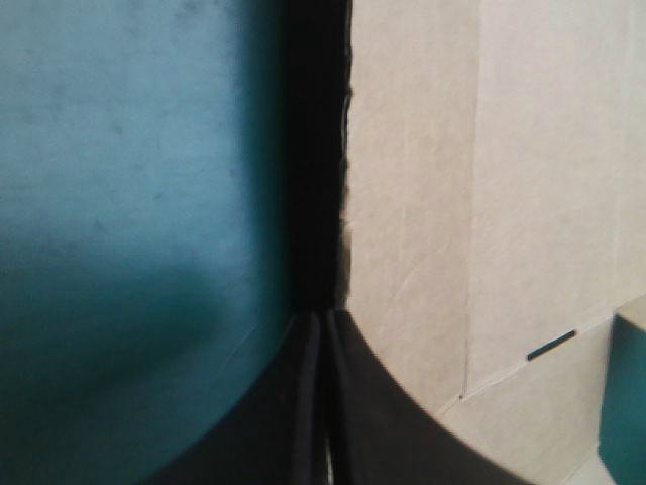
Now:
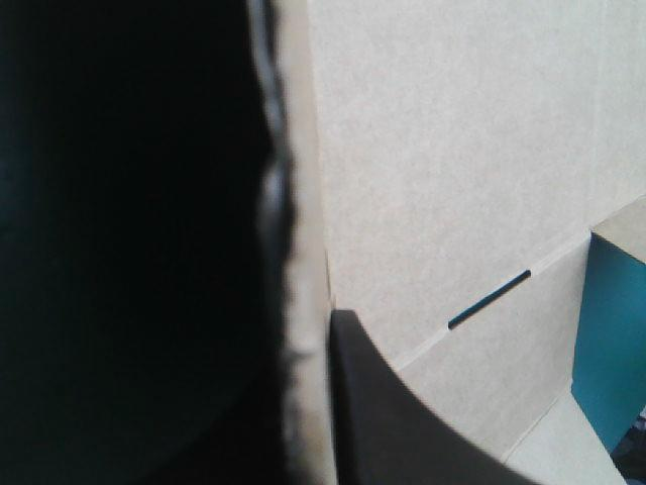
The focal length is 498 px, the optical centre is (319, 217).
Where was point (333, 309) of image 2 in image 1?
[455, 330]
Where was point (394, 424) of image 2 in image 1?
on the gripper
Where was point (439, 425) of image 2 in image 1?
on the gripper
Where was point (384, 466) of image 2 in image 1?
on the gripper
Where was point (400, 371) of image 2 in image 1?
[485, 394]
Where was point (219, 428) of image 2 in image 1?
on the gripper
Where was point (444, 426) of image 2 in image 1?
on the gripper
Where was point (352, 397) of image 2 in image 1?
on the gripper
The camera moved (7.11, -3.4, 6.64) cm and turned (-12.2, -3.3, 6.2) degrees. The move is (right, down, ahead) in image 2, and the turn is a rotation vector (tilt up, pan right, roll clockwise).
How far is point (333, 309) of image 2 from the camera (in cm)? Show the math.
Match in image 1: (455, 330)
Lens distortion: small
Corrected for the turn = (455, 330) rotated by (12.2, 3.3, -6.2) degrees = (489, 207)
Shift in x = 489 - 333 = 156 px
Pixels from centre = 489 - 319 = 170 px
Depth = (focal length * move right - pixels from centre * move ahead) / shift = (498 * 7.11 - 170 * 6.64) / 156 = (3540.78 - 1128.8) / 156 = 2411.98 / 156 = 15.5 cm
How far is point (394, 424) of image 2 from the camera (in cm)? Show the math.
Match in image 1: it moves with the camera, so can't triangulate
Estimated depth ≈ 7.2 cm
